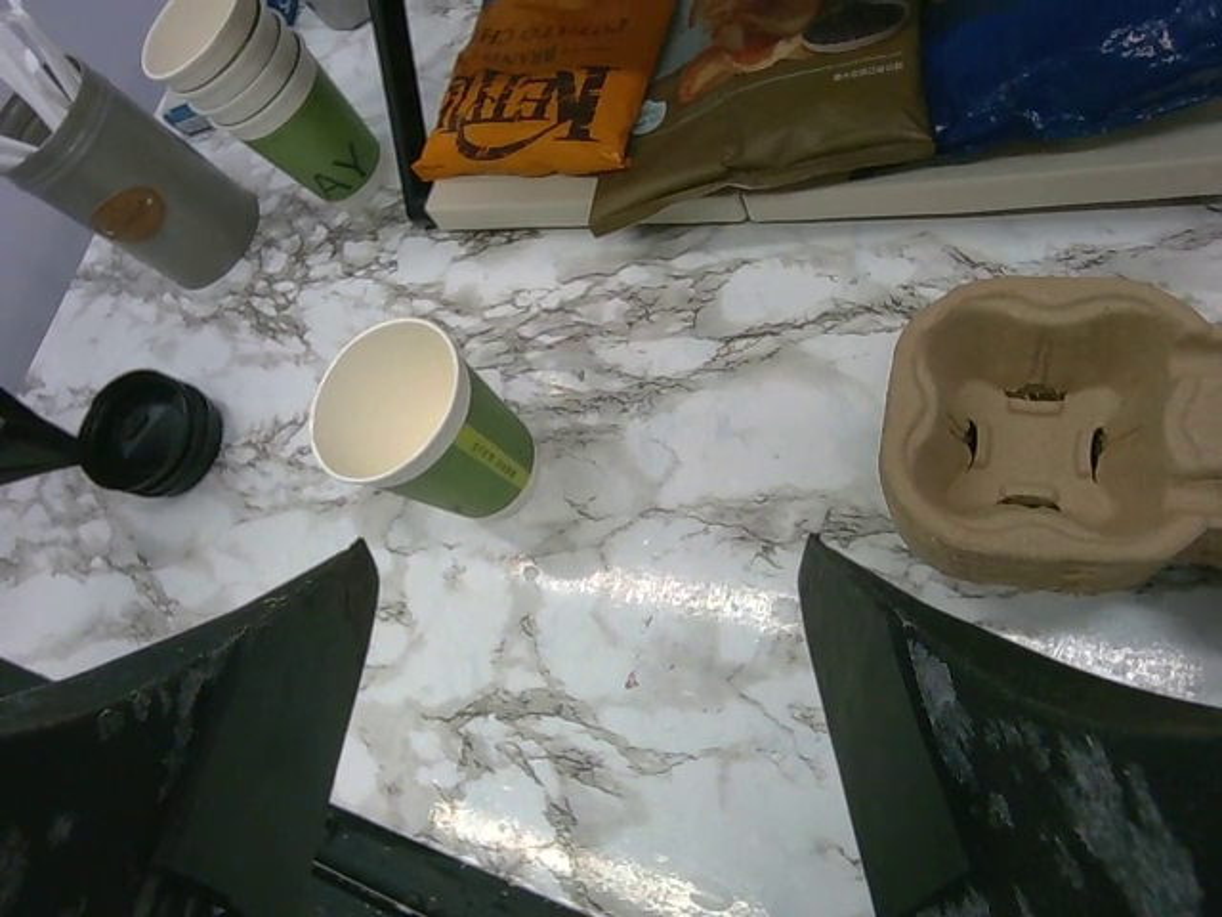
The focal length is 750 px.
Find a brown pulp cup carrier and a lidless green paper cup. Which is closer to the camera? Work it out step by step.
Brown pulp cup carrier: at (1051, 459), depth ≈ 29.1 cm
Lidless green paper cup: at (405, 421), depth ≈ 37.2 cm
Depths: 29.1 < 37.2
Answer: brown pulp cup carrier
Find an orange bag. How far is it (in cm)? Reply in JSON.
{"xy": [554, 75], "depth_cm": 46.6}
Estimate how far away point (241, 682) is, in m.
0.095
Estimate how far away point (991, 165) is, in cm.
36.5
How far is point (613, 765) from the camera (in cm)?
37.0
